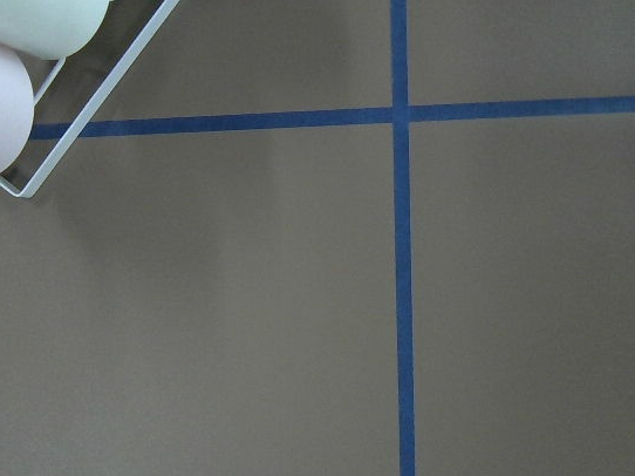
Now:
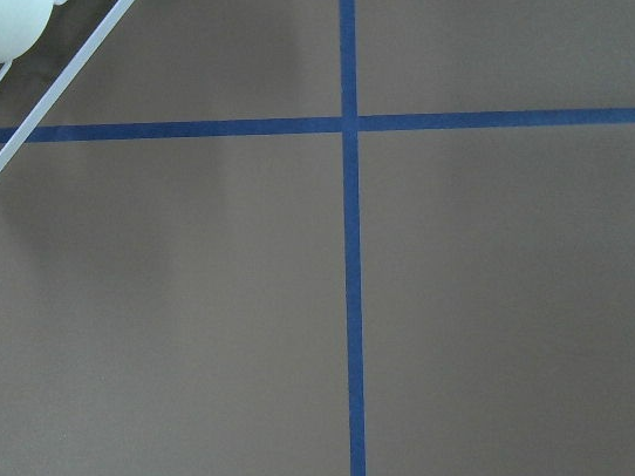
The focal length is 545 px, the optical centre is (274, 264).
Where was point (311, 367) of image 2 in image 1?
[359, 361]
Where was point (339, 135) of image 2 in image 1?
[389, 126]
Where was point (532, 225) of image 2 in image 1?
[591, 217]
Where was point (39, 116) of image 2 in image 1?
[92, 111]
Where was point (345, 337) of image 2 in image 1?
[394, 331]
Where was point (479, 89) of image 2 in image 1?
[536, 76]
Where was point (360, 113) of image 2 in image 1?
[411, 103]
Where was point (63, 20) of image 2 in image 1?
[116, 16]
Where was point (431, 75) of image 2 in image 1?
[485, 63]
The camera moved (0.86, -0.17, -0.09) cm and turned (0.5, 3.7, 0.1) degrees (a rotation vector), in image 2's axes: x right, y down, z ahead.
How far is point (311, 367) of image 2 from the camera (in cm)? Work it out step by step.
Match in image 1: (359, 361)
Lens distortion: small
Without the rotation = (359, 361) rotated by (-0.5, -3.7, -0.1) degrees = (324, 365)
Disparity in x = 324 - 311 = 13 px
Pixels from centre = 324 - 274 = 50 px
Depth = (focal length * move right - pixels from centre * move ahead) / disparity = (545 * 0.86 - 50 * (-0.09)) / 13 = (468.7 - (-4.5)) / 13 = 473.2 / 13 = 36.4 cm
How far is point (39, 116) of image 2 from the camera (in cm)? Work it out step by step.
Match in image 1: (92, 111)
Lens distortion: small
Without the rotation = (92, 111) rotated by (-0.5, -3.7, -0.1) degrees = (52, 113)
Disparity in x = 52 - 39 = 13 px
Pixels from centre = 52 - 274 = -222 px
Depth = (focal length * move right - pixels from centre * move ahead) / disparity = (545 * 0.86 - (-222) * (-0.09)) / 13 = (468.7 - 19.98) / 13 = 448.72 / 13 = 34.5 cm
